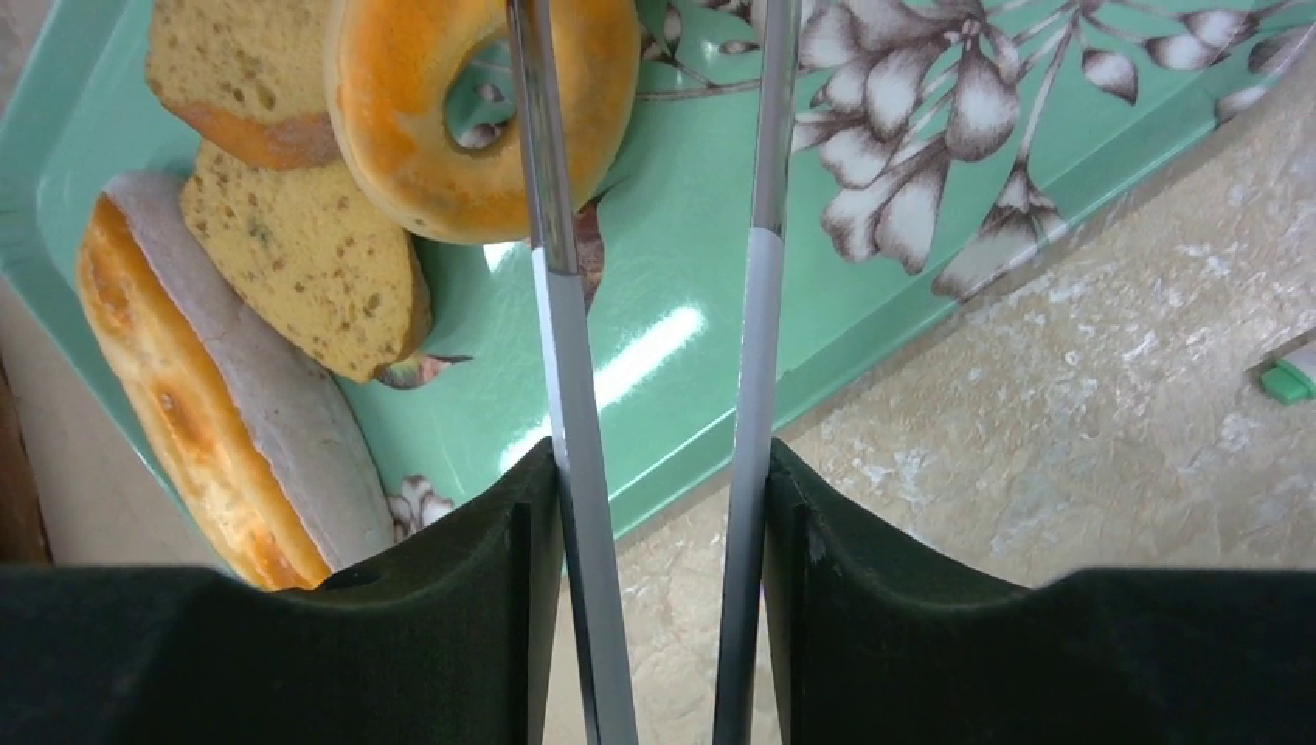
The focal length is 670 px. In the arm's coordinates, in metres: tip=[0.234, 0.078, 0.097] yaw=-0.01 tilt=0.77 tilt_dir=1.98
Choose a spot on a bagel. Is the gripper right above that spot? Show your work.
Bagel: pixel (418, 138)
Spot straight below the gripper: (663, 452)
Gap right in the image: about -0.077 m
Gap up in the image: about 0.073 m
Image right, in the arm's axes = (cos(yaw), sin(yaw)) = (cos(-0.01), sin(-0.01)) = (1.000, -0.010)
Image up, in the arm's axes = (-sin(yaw), cos(yaw)) = (0.010, 1.000)
Move = gap right * image right + gap up * image up = -0.077 * (1.000, -0.010) + 0.073 * (0.010, 1.000) = (-0.076, 0.074) m
Goal = tip + move = (0.234, 0.078) + (-0.076, 0.074) = (0.158, 0.152) m
Distance to move = sqrt((-0.076)^2 + 0.074^2) = 0.106 m
Lined up (within 0.02 m)? 0.106 >= 0.02, so no
